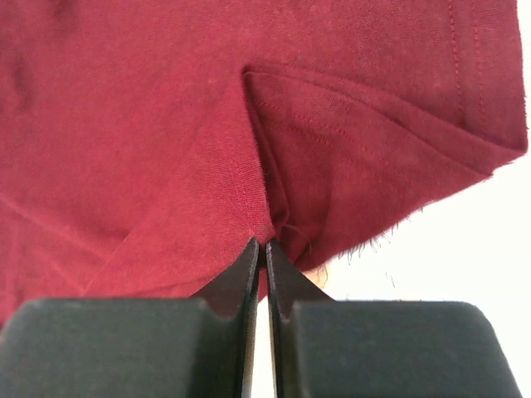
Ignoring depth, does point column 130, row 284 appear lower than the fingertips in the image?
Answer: yes
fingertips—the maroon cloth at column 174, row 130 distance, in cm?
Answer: 8.2
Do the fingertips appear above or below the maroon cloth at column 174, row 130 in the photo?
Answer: below
